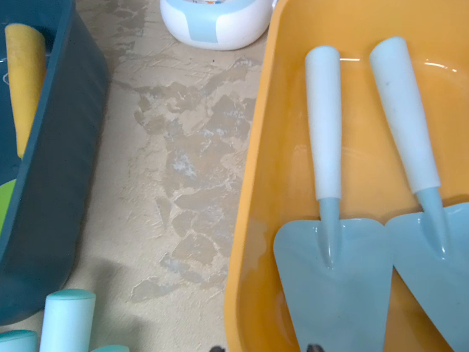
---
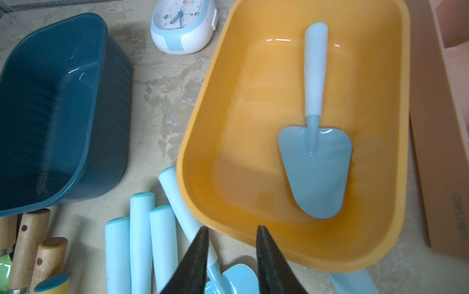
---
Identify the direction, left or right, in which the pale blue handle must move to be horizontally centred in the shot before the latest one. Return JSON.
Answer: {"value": "left"}
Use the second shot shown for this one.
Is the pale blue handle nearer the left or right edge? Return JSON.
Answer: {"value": "right"}
